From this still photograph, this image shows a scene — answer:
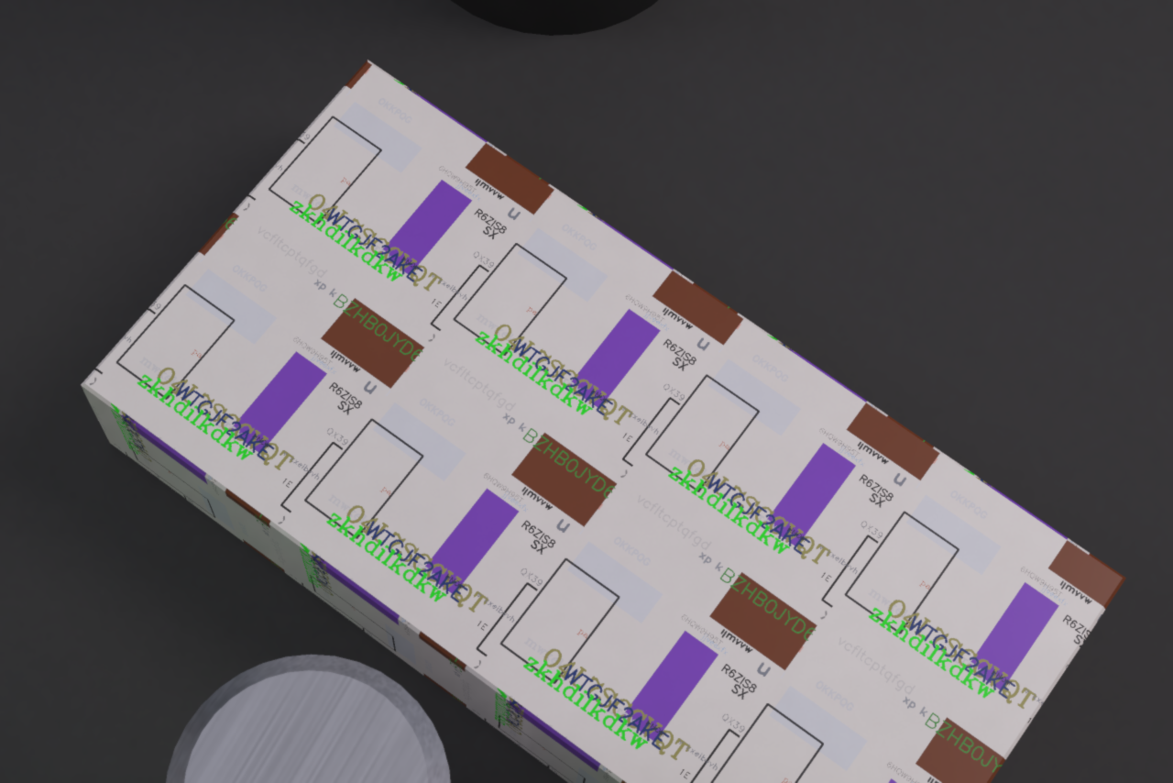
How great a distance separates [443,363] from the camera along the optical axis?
20.72 inches

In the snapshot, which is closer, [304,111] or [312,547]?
[312,547]

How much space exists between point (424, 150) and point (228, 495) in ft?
0.330

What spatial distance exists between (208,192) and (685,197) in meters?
0.129

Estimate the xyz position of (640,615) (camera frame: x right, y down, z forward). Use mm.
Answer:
(13, 52, 507)

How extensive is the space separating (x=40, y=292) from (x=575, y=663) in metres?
0.183

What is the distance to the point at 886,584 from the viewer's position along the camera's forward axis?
512mm

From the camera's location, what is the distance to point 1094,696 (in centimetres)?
55.0

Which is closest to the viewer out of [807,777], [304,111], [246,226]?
[807,777]

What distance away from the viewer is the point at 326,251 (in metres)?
0.535

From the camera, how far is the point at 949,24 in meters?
0.616

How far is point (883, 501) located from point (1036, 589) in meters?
0.041

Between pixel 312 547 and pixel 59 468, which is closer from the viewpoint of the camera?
pixel 312 547

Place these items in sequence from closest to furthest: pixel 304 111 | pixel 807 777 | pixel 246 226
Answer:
pixel 807 777
pixel 246 226
pixel 304 111

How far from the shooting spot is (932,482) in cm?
52.1

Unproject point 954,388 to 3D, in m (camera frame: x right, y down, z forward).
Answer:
(0.098, -0.001, 0.577)

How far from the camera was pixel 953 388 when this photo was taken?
577mm

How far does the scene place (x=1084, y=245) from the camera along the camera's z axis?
594 mm

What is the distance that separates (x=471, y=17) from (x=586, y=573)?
0.181 metres

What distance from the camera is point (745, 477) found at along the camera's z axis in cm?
52.0

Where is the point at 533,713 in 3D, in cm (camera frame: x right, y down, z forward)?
(-1.2, 7.4, 49.8)

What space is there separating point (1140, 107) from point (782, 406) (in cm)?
15.9
